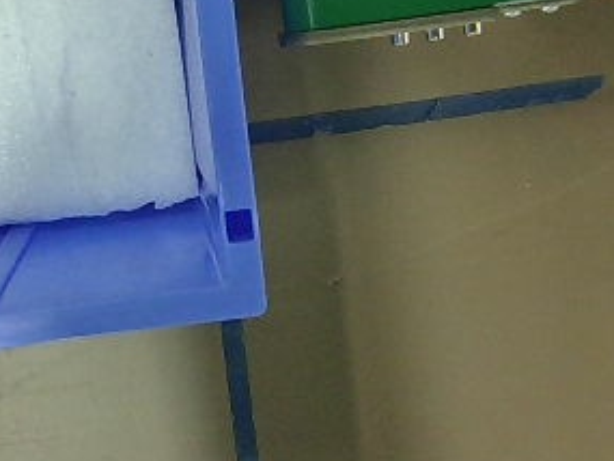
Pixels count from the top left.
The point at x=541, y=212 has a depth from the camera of 48 cm.
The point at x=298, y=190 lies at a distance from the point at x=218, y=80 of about 15 cm.
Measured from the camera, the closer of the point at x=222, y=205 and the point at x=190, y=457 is the point at x=222, y=205.
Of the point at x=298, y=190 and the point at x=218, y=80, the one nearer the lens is the point at x=218, y=80.
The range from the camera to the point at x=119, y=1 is 39 cm.
